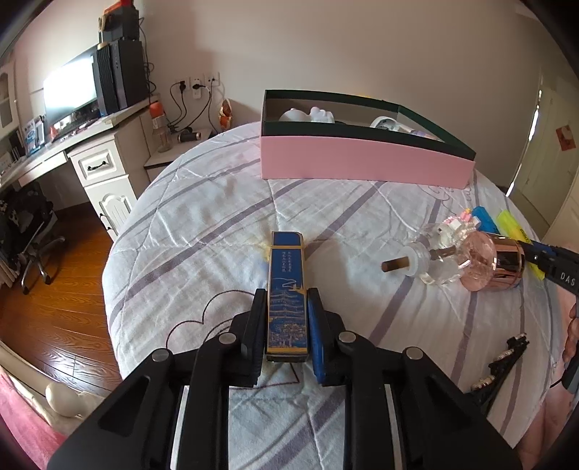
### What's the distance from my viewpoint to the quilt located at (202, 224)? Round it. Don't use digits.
six inches

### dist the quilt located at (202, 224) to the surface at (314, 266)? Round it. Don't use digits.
four inches

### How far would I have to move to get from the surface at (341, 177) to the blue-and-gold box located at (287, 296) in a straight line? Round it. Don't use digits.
six inches

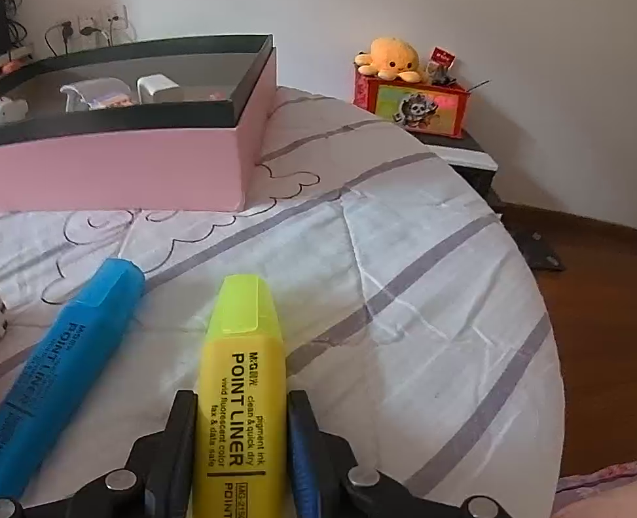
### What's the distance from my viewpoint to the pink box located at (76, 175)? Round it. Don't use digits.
seven inches

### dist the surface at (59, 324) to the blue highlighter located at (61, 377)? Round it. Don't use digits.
one inch

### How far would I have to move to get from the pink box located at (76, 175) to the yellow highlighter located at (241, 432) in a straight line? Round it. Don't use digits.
seven inches

